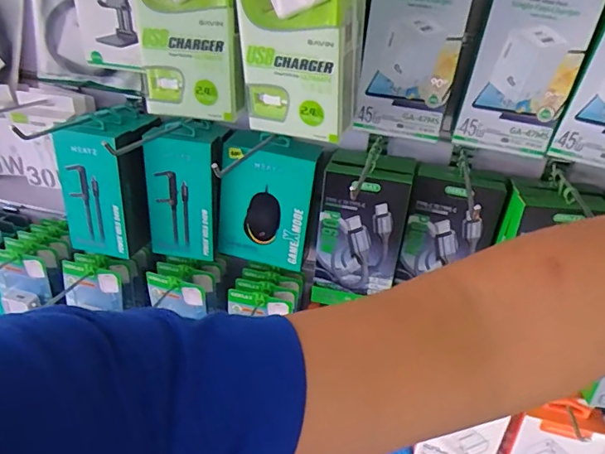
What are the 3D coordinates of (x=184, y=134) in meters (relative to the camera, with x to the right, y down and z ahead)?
(-0.133, -0.104, 0.552)

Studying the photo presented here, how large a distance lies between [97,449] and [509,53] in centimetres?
40.3

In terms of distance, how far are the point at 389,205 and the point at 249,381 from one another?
336 mm

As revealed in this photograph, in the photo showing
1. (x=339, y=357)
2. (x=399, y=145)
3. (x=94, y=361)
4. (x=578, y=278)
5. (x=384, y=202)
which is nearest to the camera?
(x=94, y=361)

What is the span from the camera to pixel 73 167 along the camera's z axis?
54.3 cm

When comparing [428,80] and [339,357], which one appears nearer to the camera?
[339,357]

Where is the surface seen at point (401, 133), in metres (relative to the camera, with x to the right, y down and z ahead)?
(0.094, -0.089, 0.466)

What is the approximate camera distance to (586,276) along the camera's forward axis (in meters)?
0.27

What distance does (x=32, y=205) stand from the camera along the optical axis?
2.346ft

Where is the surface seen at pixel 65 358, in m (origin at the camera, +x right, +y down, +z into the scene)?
(-0.093, 0.052, 0.193)

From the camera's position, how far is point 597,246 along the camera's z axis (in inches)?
10.92

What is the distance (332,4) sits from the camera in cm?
35.8

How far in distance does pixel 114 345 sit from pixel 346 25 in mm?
273

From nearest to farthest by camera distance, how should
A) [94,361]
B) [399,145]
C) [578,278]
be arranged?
[94,361]
[578,278]
[399,145]

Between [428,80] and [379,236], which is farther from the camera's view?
[379,236]

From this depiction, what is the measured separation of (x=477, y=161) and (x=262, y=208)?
254 mm

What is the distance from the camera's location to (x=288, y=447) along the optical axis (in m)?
0.22

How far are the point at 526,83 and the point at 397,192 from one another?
6.34 inches

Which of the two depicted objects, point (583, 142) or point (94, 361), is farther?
point (583, 142)

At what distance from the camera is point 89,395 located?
0.19 m

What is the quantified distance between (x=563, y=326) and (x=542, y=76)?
0.780 feet

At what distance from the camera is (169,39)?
402 millimetres

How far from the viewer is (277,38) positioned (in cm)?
37.9
